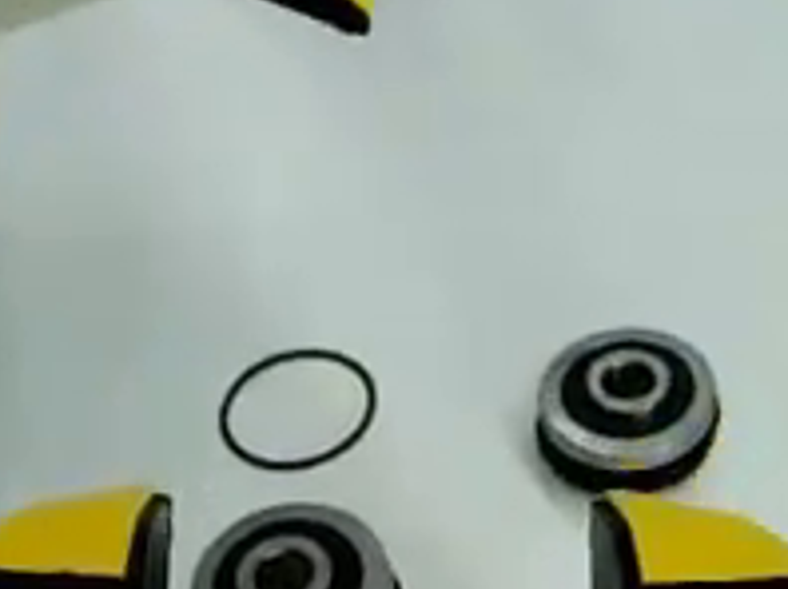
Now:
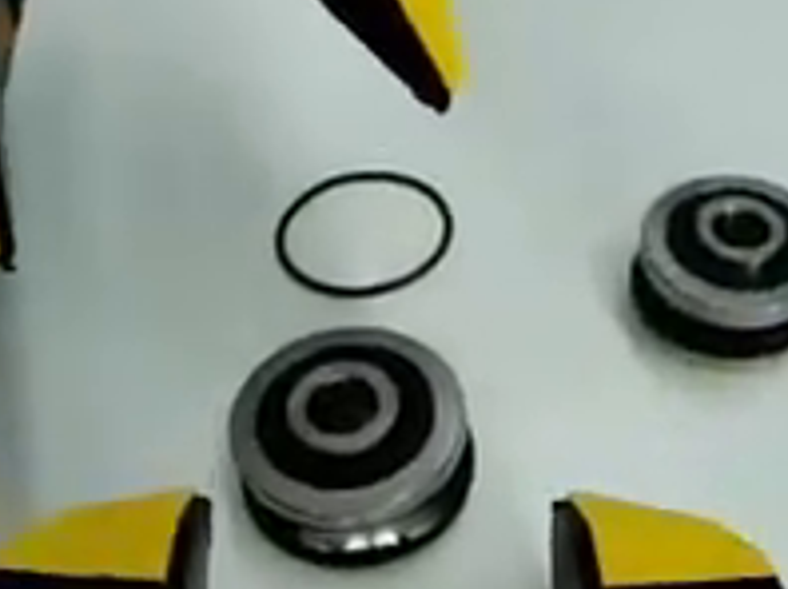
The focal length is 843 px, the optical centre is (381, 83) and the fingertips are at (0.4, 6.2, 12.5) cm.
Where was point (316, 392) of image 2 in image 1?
[260, 565]
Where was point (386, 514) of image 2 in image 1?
out of view
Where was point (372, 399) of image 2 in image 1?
[308, 568]
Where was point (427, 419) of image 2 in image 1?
[357, 582]
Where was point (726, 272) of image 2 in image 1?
[616, 423]
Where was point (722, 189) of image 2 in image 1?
[613, 342]
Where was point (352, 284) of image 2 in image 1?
[287, 458]
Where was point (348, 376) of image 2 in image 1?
[286, 549]
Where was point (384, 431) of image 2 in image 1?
out of view
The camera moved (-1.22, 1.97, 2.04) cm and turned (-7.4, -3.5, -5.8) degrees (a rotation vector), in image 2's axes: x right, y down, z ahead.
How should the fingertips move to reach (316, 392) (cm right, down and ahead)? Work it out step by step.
Same point in image 1: (260, 565)
Lens distortion: too large to triangulate
Depth by eye ~ 14.1 cm
Right of the camera ~ -1.1 cm
Down from the camera ~ 5.4 cm
From the fingertips = (right, down, depth) - fingertips = (-1.1, 5.4, 14.1) - (0.4, 6.2, 12.5) = (-1.5, -0.8, 1.6) cm
Between the fingers? no
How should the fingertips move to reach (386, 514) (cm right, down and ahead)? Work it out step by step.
Same point in image 1: out of view, so can't triangulate
Depth by eye ~ 12.4 cm
Right of the camera ~ 0.1 cm
Down from the camera ~ 7.0 cm
From the fingertips = (right, down, depth) - fingertips = (0.1, 7.0, 12.4) - (0.4, 6.2, 12.5) = (-0.3, 0.8, -0.1) cm
Between the fingers? yes
